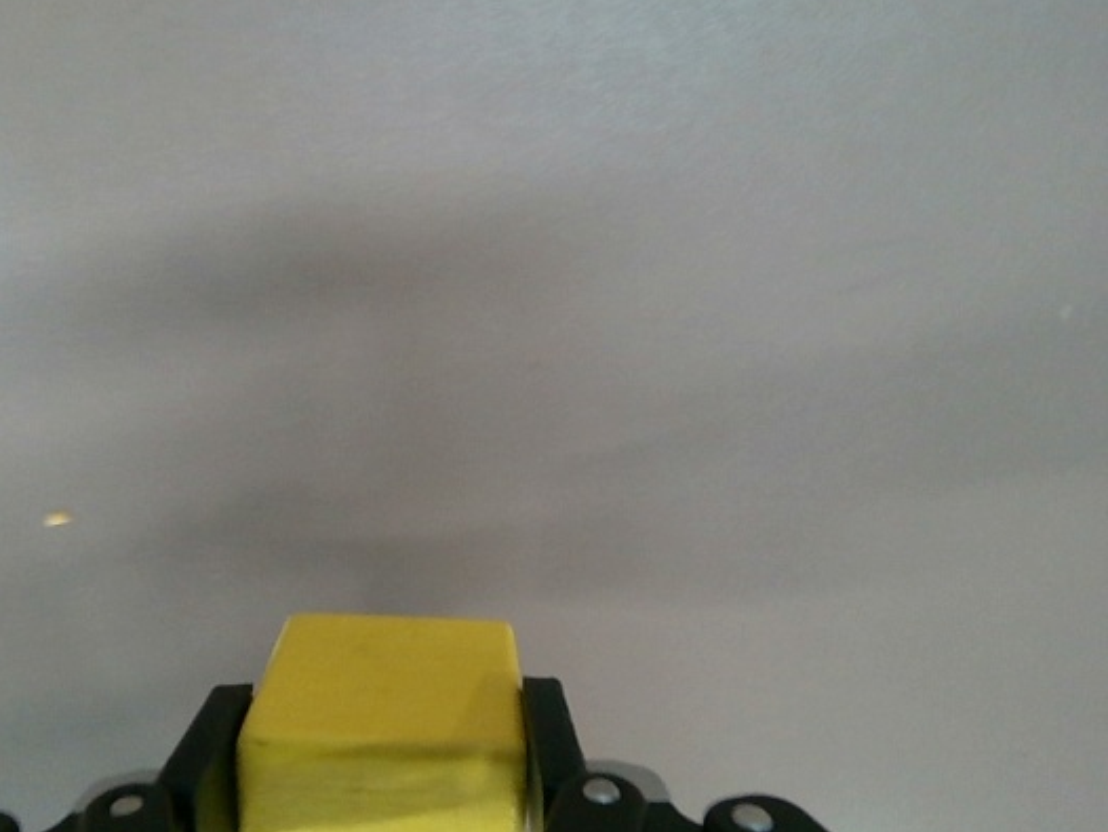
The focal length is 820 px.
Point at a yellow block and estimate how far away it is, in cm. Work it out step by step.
Position in the image: (380, 744)
Endpoints: (239, 769), (523, 769)
Size in pixels = 523 - 239 = 284 px
Actual size ≈ 4.7 cm
Depth = focal length · actual size / size in pixels = 820 · 4.7 / 284 = 13.6 cm
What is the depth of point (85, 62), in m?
0.224
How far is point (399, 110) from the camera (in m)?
0.224
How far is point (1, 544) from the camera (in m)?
0.278
